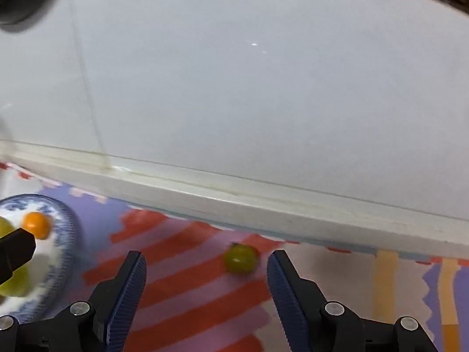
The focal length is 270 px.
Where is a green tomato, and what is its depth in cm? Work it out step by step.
Location: (240, 258)
Opposite edges: (223, 257), (258, 260)
Apparent span = sqrt((258 - 223)^2 + (260 - 257)^2) = 35 px
True span ≈ 3.1 cm
Depth = focal length * true span / apparent span = 270 * 3.1 / 35 = 23.9 cm
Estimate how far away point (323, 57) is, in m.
0.162
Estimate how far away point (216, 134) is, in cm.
23.3
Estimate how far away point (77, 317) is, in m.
0.070
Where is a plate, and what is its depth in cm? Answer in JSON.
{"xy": [49, 266], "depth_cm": 23.7}
